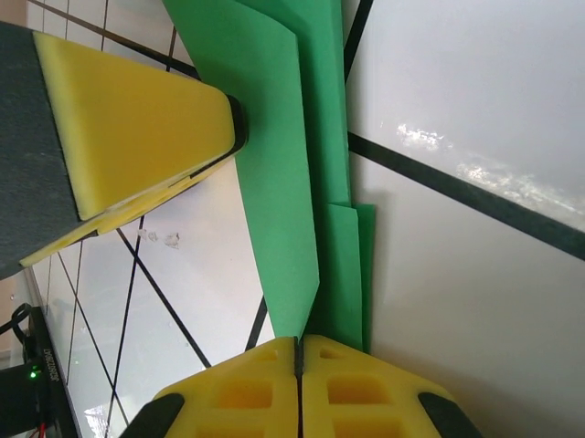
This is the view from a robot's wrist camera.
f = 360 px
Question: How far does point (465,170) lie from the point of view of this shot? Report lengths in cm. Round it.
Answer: 7 cm

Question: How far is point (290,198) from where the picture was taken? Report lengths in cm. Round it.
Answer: 9 cm

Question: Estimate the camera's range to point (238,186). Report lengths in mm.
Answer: 123 mm

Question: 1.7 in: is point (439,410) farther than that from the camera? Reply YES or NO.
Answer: YES

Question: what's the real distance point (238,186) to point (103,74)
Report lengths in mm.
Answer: 58 mm

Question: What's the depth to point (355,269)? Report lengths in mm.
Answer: 84 mm

